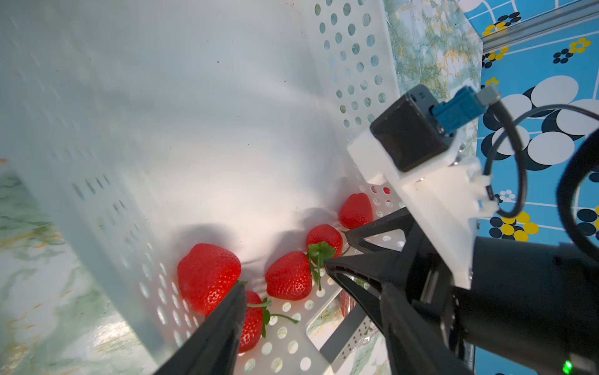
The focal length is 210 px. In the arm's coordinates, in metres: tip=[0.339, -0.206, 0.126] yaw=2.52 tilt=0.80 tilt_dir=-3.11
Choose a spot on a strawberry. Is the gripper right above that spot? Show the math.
Strawberry: at (208, 275)
Where the gripper would land: (228, 237)
Error right in the picture ≈ -0.022 m
Error up in the picture ≈ -0.017 m
Picture right, in the arm's axes = (cos(yaw), sin(yaw)) = (cos(2.52), sin(2.52)) = (-0.813, 0.582)
Picture up, in the arm's axes = (-sin(yaw), cos(yaw)) = (-0.582, -0.813)
Move = error right × picture right + error up × picture up = -0.022 × (-0.813, 0.582) + (-0.017) × (-0.582, -0.813) = (0.028, 0.001) m
New position = tip + move = (0.339, -0.206) + (0.028, 0.001) = (0.367, -0.205) m
Length of the move = √(0.028² + 0.001²) = 0.028 m
Lined up (within 0.02 m)? 0.028 ≥ 0.02, so no
